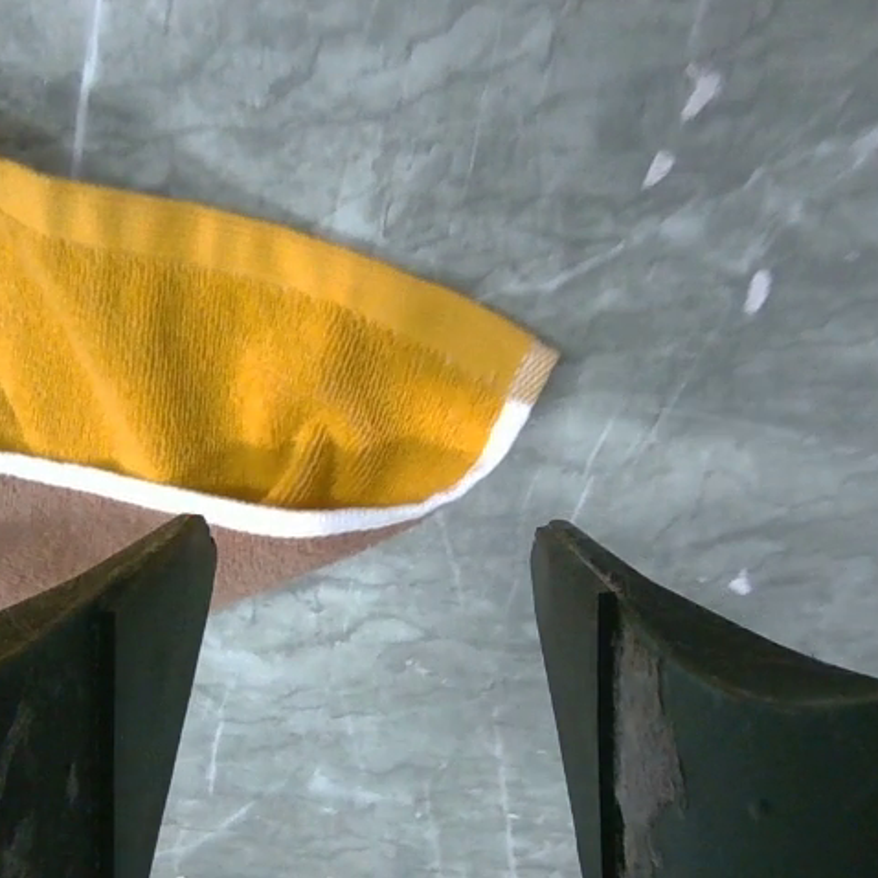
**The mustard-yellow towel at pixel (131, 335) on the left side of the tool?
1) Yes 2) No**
1) Yes

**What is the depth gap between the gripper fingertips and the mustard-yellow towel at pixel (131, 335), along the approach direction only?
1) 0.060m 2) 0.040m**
1) 0.060m

